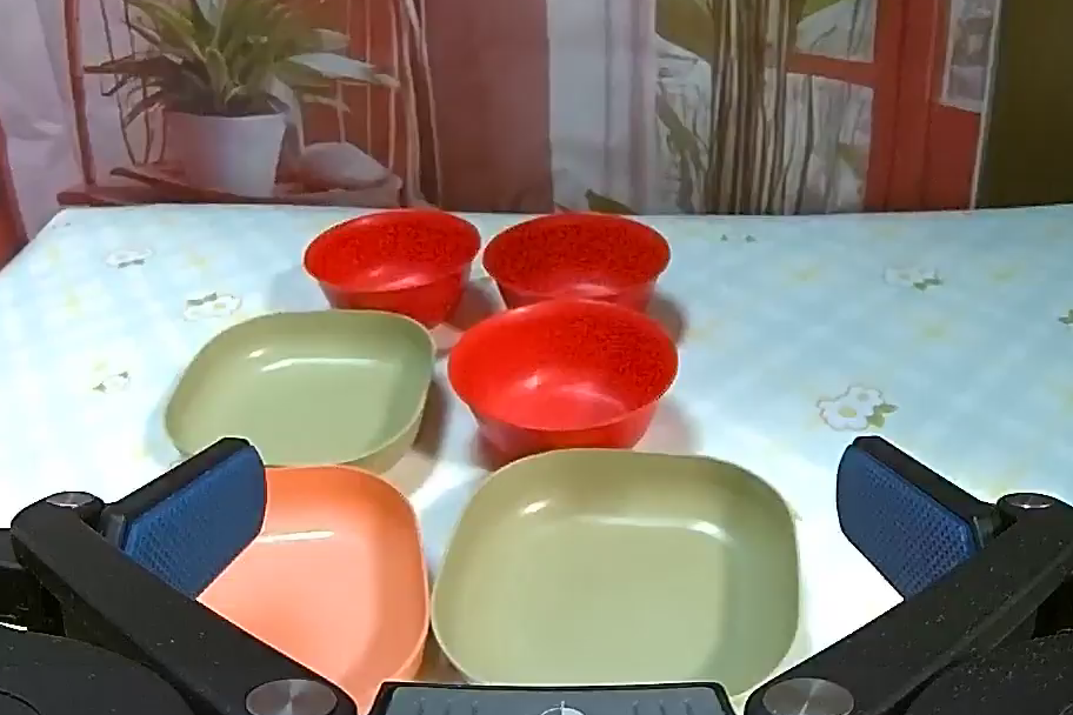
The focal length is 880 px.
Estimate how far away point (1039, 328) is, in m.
0.520
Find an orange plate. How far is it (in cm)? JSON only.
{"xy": [334, 586], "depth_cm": 36.3}
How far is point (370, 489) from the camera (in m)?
0.387
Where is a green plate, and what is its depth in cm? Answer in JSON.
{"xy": [321, 389], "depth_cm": 49.6}
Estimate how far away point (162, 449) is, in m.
0.452
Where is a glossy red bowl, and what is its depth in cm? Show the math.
Location: (602, 256)
Edges: (484, 259), (668, 261)
Size in the image = √((668 − 484)² + (261 − 259)²) = 184 px
Actual size ≈ 11.6 cm
Depth = focal length × actual size / size in the image = 880 × 11.6 / 184 = 55.5 cm
